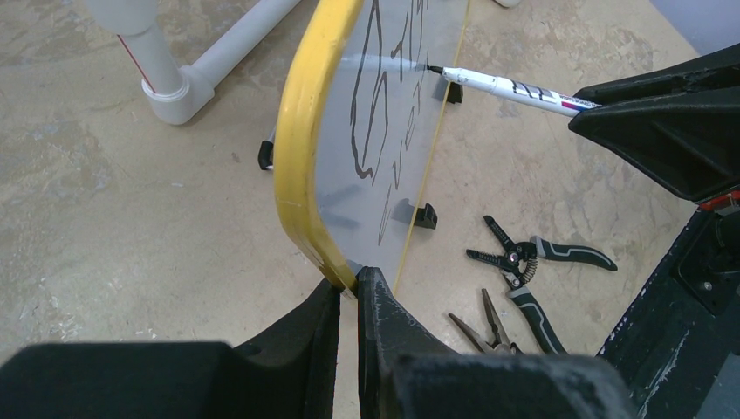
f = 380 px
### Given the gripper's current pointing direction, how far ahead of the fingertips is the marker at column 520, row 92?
Estimated 9.9 cm.

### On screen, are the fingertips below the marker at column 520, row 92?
Yes.

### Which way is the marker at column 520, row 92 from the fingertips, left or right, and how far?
8.5 cm right to line up with the marker at column 520, row 92.

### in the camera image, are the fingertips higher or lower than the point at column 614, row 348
In the camera image, the fingertips appear higher than the point at column 614, row 348.

